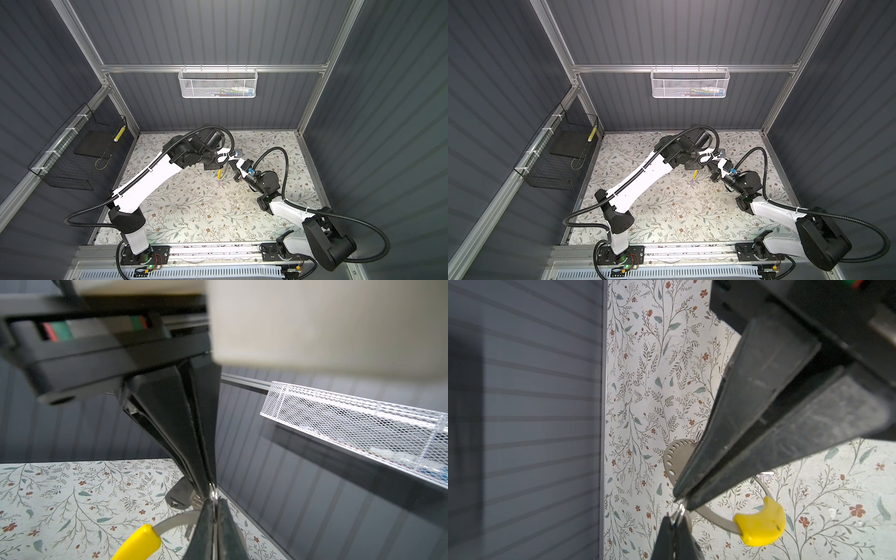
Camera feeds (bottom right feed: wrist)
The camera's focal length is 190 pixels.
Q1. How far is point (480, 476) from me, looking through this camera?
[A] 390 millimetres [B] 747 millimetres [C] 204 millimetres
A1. [A]

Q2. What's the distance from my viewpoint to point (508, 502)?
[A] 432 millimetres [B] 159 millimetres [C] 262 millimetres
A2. [A]

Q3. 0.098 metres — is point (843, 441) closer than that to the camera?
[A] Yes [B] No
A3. [A]

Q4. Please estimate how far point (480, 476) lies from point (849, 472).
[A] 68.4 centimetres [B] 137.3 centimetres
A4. [A]

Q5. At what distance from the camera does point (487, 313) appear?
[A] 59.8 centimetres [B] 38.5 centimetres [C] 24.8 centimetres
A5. [B]

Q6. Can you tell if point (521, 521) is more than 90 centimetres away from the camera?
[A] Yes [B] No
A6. [B]

